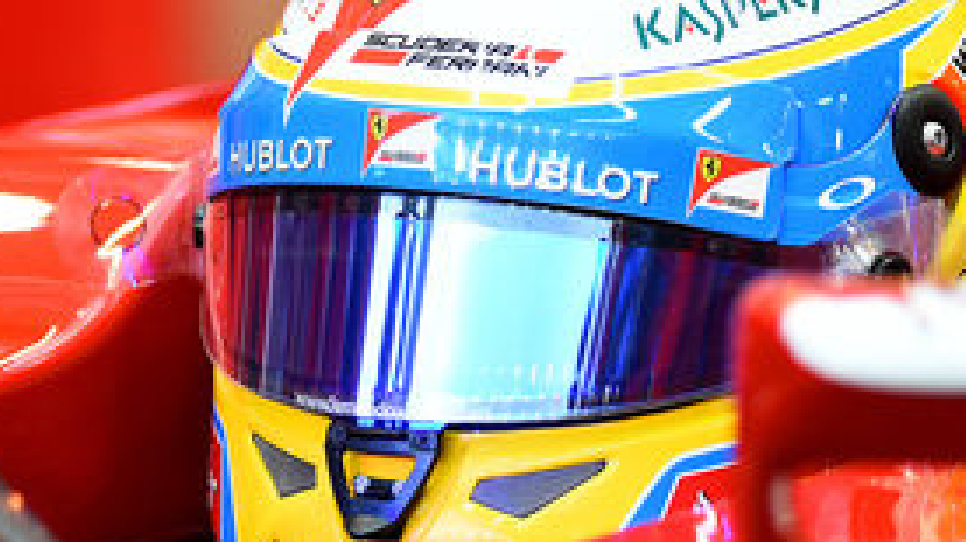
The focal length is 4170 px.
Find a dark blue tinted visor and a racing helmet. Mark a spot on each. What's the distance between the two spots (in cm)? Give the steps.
Dark blue tinted visor: at (467, 309), depth ≈ 140.6 cm
Racing helmet: at (582, 173), depth ≈ 141.1 cm
Gap across the image ≈ 6.0 cm
Depth gap = 141.1 − 140.6 = 0.5 cm
Total distance = √(gap across the image² + depth gap²) = √(6.0² + 0.5²) = 6.0 cm
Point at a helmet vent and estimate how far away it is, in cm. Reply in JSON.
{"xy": [533, 487], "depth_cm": 140.9}
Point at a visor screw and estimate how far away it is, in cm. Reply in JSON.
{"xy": [929, 141], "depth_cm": 147.8}
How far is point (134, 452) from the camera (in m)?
1.608
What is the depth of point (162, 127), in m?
1.755
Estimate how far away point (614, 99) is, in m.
1.429
